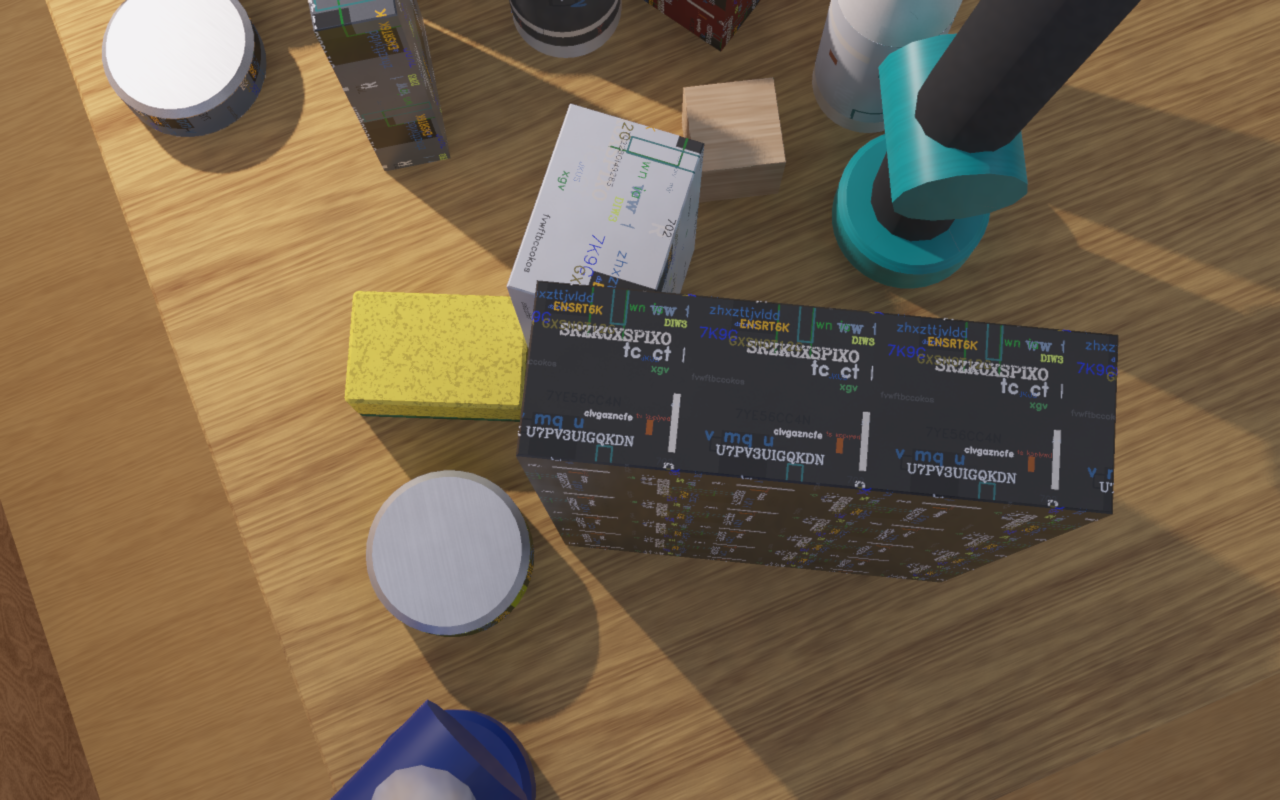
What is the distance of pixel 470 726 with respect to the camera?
717 mm

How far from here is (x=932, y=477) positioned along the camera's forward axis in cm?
48.2

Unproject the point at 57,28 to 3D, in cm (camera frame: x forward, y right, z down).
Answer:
(83.4, -34.0, -21.7)

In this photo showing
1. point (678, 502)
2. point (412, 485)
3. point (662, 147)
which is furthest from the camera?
point (412, 485)

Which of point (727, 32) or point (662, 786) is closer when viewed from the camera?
point (662, 786)

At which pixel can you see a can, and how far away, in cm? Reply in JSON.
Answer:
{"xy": [450, 554], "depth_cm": 73.4}

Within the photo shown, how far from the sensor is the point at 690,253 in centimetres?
78.2

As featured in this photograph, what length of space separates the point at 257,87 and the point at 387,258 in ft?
0.409

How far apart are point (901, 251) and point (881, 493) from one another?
307mm

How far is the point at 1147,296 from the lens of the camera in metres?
0.796

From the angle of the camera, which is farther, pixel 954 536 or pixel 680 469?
pixel 954 536

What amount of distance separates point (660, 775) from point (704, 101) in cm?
35.8

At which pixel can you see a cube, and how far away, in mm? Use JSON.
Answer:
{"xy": [736, 137], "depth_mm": 765}

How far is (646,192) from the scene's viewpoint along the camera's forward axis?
2.111 ft

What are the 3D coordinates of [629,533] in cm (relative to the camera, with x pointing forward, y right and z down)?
(68.1, -0.5, 6.4)

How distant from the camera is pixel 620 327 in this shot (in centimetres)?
49.3

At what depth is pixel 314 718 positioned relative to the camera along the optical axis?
29.62 inches

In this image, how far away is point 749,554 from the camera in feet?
2.364

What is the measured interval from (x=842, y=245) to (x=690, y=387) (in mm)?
327
